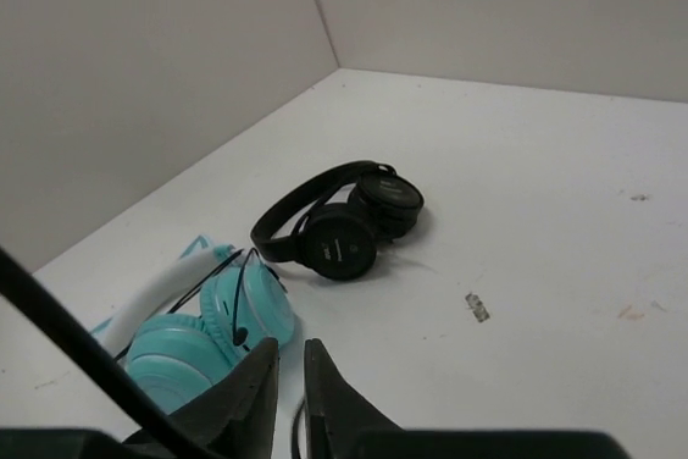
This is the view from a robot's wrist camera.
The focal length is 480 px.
Prompt: How much farther forward along the tool axis is the light blue ear cup seen at (177, 361) than the fingertips? (in millimetres) Tell me briefly.
Response: 97 mm more.

Prompt: Fingertips to the headphones seen at (334, 239), what's the distance? (in millimetres) Tell me briefly.
Response: 269 mm from the fingertips.

Prompt: The light blue ear cup seen at (177, 361) sideways from the fingers: how far? (in millimetres) Reply in plain English.
Response: For the light blue ear cup seen at (177, 361): 88 mm left.

